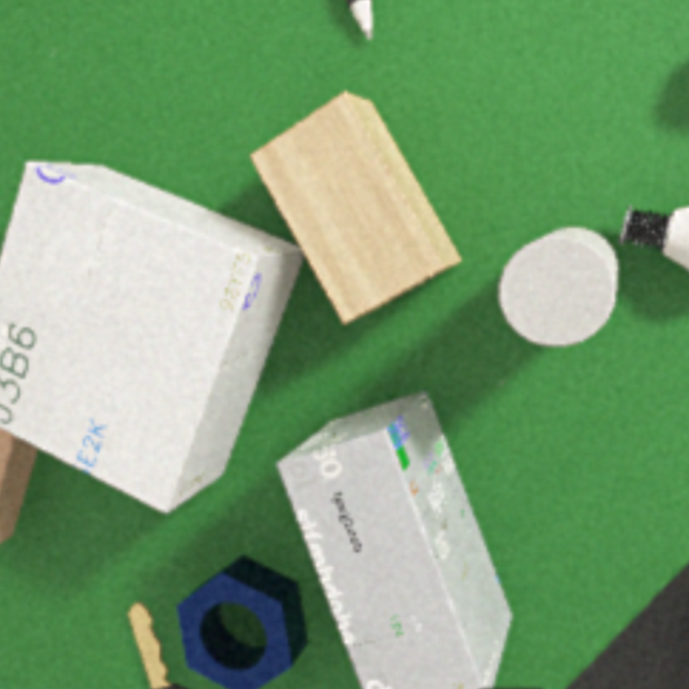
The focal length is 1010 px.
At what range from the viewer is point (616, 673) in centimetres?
121.7

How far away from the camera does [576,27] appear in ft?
1.014

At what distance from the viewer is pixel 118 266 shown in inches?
11.82

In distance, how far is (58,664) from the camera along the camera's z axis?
1.258 feet

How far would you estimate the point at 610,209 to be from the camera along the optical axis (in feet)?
1.028

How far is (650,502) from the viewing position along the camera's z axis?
322mm

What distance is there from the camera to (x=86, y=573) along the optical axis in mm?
375
